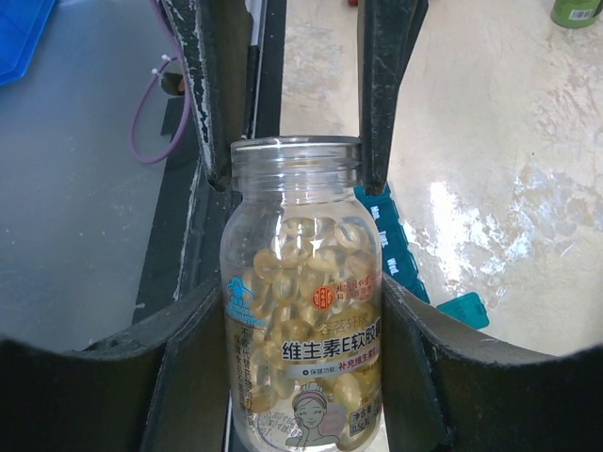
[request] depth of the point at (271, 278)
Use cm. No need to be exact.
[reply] ~10 centimetres
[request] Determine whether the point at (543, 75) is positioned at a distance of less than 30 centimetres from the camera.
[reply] No
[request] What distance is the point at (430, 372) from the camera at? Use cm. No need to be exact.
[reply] ~8 centimetres
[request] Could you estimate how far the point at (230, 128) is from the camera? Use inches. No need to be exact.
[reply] ~4 inches
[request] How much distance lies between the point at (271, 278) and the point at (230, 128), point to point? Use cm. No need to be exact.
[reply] ~4 centimetres
